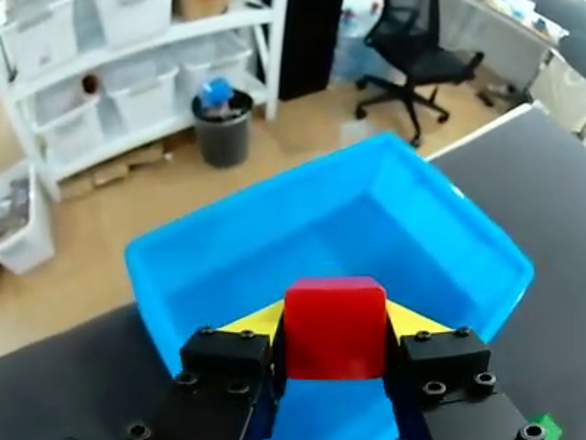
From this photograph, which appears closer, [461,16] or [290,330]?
[290,330]

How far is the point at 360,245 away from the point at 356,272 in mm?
27

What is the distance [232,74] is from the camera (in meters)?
1.19

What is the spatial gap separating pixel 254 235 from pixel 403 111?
5.611 ft

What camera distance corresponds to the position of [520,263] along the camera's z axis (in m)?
0.18

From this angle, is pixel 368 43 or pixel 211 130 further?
pixel 368 43

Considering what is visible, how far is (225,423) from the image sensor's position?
0.186 feet

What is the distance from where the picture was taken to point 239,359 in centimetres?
7.3

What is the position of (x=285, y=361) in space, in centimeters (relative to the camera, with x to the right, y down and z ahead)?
(-0.3, 4.5, 9.3)

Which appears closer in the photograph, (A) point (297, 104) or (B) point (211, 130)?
(B) point (211, 130)

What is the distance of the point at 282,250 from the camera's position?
0.836 feet

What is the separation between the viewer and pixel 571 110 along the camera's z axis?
1.03 metres

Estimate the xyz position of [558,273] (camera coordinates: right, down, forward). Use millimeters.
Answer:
(296, 73, 255)

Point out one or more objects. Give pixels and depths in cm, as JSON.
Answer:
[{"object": "blue plastic box", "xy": [440, 225], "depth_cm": 23.6}, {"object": "red cube", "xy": [334, 328], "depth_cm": 9.2}]

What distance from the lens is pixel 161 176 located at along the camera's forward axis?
124.0 cm

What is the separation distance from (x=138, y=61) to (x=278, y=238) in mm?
1259

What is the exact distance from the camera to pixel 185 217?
185mm

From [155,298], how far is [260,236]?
0.10m
